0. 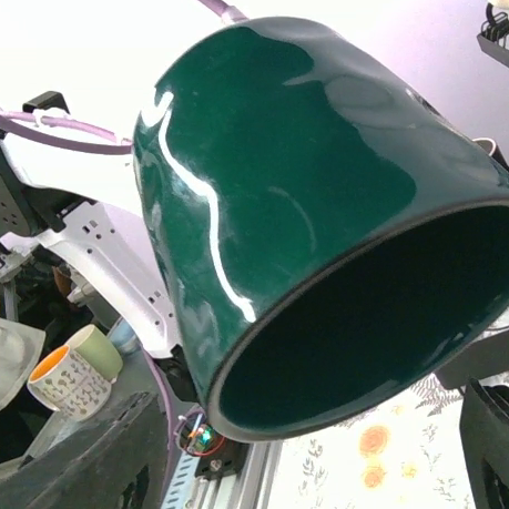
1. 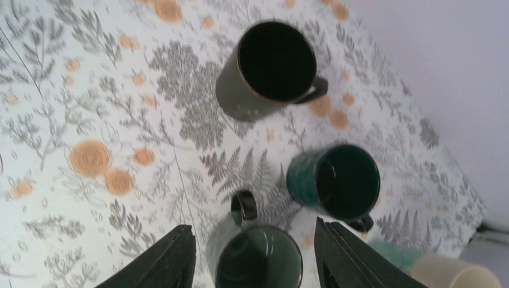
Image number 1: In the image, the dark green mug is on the right.
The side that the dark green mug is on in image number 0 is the right.
